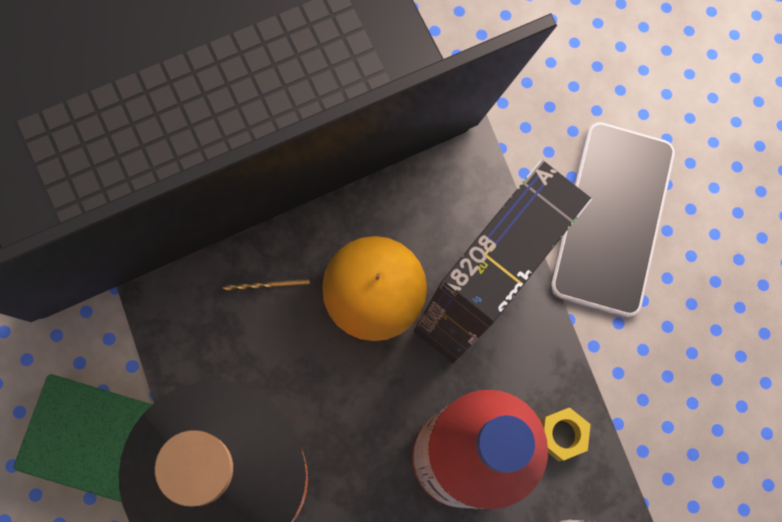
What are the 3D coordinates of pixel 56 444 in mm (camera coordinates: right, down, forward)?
(-224, 123, 693)

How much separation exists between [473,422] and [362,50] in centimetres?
32.9

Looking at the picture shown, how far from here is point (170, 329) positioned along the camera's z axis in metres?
0.74

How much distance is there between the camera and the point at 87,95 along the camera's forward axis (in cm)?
76.2

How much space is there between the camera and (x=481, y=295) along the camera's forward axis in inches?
22.77

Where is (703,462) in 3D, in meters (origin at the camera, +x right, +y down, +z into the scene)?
(0.226, 0.145, 0.747)

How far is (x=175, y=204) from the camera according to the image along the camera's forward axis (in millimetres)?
566

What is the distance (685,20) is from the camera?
0.82 m

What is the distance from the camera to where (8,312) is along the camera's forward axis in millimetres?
651

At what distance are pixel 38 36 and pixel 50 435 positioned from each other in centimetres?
29.7

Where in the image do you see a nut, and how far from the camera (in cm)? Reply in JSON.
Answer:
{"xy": [577, 427], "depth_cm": 73.2}

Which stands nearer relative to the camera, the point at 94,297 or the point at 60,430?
the point at 60,430

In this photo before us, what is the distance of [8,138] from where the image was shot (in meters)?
0.75

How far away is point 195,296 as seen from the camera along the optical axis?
0.75 m

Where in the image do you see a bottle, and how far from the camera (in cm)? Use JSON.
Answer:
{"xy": [209, 465], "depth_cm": 41.9}

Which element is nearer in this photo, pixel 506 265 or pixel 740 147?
pixel 506 265

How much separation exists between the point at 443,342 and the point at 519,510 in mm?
134

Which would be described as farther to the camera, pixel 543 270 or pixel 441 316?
pixel 543 270

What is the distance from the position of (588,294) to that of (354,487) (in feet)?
0.72
